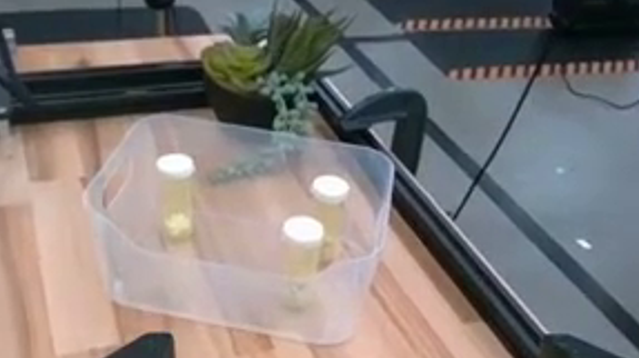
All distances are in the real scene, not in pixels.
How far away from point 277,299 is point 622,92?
2837mm

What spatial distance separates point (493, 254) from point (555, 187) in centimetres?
46.2

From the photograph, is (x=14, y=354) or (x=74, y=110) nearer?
(x=14, y=354)

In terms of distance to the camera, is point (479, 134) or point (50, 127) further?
point (479, 134)

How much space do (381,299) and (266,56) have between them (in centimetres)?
26.6

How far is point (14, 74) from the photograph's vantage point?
690 mm

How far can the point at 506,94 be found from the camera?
2.838 meters

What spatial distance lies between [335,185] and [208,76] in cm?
21.5

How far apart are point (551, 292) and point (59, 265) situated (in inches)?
61.50

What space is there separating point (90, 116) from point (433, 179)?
1652 millimetres

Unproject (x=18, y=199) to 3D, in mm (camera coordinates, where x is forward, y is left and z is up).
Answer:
(580, 245, -17)

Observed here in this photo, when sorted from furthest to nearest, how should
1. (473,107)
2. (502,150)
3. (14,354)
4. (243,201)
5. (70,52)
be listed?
1. (473,107)
2. (502,150)
3. (70,52)
4. (243,201)
5. (14,354)

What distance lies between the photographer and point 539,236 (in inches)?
81.00

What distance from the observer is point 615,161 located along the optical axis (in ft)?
8.164

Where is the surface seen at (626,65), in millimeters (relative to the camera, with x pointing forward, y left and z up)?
(3205, -1330, 486)

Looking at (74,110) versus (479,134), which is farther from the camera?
(479,134)

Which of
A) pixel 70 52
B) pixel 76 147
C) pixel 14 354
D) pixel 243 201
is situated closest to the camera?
pixel 14 354

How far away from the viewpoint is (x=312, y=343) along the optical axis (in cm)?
47.9

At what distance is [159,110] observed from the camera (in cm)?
72.5

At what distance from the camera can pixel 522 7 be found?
370.5 cm

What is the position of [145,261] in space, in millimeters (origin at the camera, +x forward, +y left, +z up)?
(462, 113, -54)

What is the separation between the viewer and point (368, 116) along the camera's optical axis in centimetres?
70.5

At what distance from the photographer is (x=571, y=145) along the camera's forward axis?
2.546 m
